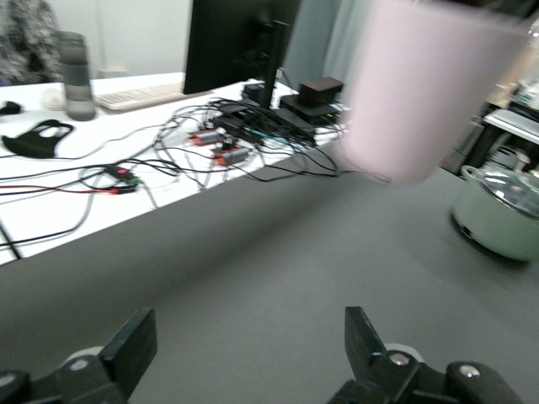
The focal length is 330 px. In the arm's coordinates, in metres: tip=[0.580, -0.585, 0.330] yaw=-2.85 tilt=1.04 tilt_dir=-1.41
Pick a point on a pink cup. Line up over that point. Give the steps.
Pink cup: pixel (422, 92)
Going straight down, the gripper lands: below the image
Offset right in the image: about 0.058 m
Offset up in the image: about 0.058 m
Image right, in the arm's axes = (cos(yaw), sin(yaw)) = (cos(-2.85), sin(-2.85)) = (-0.958, -0.287)
Image up, in the arm's axes = (-sin(yaw), cos(yaw)) = (0.287, -0.958)
Move = offset right * image right + offset up * image up = 0.058 * (-0.958, -0.287) + 0.058 * (0.287, -0.958) = (-0.039, -0.072) m
New position = tip + move = (0.580, -0.585) + (-0.039, -0.072) = (0.541, -0.657) m
Length of the move = sqrt((-0.039)^2 + (-0.072)^2) = 0.082 m
Already lined up (within 0.02 m)? 0.082 >= 0.02, so no
